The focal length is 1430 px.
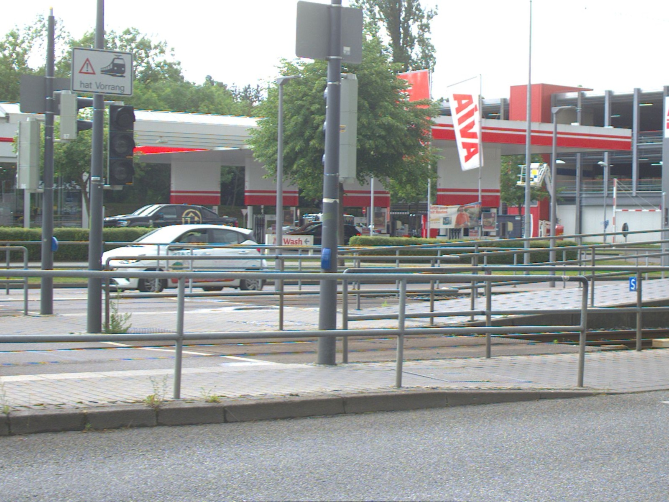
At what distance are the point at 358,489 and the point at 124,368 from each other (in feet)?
16.4

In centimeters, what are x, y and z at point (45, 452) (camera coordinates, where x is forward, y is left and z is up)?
(863, 174, -121)

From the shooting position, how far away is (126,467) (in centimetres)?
839

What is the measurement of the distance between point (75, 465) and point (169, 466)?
0.54 metres

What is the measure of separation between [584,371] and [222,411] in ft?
16.0

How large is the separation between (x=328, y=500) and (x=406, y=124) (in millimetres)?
35072

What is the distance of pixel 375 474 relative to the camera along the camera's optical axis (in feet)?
27.6

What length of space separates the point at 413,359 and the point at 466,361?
0.52m

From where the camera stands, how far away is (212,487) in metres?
7.82

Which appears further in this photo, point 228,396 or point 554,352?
point 554,352

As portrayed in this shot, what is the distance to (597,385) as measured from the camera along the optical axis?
41.4 ft

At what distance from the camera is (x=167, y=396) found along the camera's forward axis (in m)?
10.0

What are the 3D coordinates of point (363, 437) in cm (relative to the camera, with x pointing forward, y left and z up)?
(978, -20, -126)

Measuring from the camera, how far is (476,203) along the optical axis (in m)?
66.7

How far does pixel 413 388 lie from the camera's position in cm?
1128

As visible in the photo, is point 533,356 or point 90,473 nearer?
point 90,473

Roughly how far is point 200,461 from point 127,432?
0.96 metres

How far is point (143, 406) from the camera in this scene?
9829mm

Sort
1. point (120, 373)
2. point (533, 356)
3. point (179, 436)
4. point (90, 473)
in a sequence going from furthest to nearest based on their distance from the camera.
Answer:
point (533, 356) > point (120, 373) > point (179, 436) > point (90, 473)

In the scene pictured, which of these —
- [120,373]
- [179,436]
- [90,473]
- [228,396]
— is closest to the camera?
[90,473]

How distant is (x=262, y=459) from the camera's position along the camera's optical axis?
8.62 meters

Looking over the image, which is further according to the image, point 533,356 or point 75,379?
point 533,356

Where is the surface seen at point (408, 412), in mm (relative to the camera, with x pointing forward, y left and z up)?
(10622, -550, -1191)
